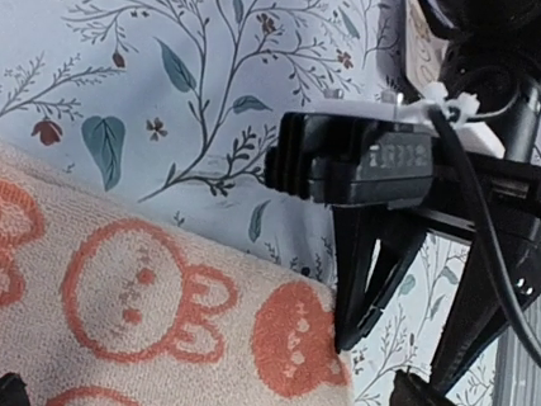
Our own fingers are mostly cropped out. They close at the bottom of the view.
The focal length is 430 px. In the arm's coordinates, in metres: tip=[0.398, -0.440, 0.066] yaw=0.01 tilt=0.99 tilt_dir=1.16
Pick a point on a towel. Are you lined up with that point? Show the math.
Towel: pixel (175, 358)
Going straight down, the gripper lands at: (132, 390)
Error right in the image ≈ 0.016 m
Error up in the image ≈ 0.012 m
Image right, in the arm's axes = (cos(yaw), sin(yaw)) = (cos(0.01), sin(0.01)) = (1.000, 0.010)
Image up, in the arm's axes = (-sin(yaw), cos(yaw)) = (-0.010, 1.000)
Move = error right × image right + error up × image up = 0.016 × (1.000, 0.010) + 0.012 × (-0.010, 1.000) = (0.016, 0.012) m
Goal = tip + move = (0.398, -0.440) + (0.016, 0.012) = (0.414, -0.428) m
Distance to move = √(0.016² + 0.012²) = 0.02000 m
Lined up (within 0.02 m)? 0.02000 ≥ 0.02, so no
